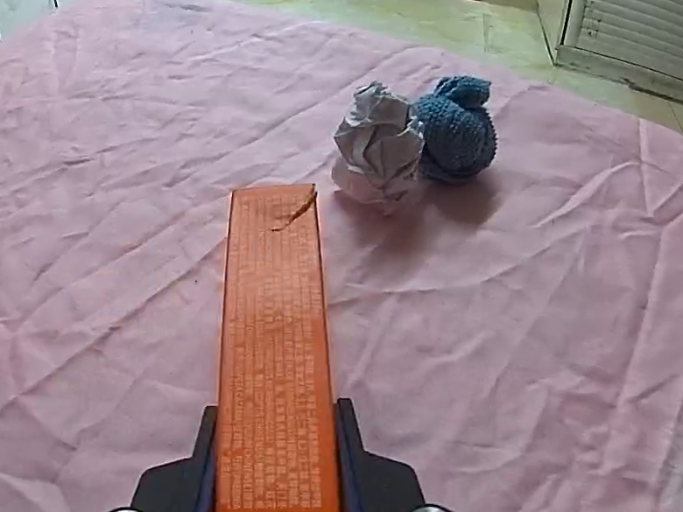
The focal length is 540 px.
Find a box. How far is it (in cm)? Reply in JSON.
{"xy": [273, 445], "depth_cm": 10.1}
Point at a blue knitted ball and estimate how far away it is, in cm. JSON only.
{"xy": [458, 133], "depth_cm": 16.8}
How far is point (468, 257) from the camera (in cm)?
16.2
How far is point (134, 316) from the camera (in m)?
0.155
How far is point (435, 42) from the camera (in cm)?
180.8
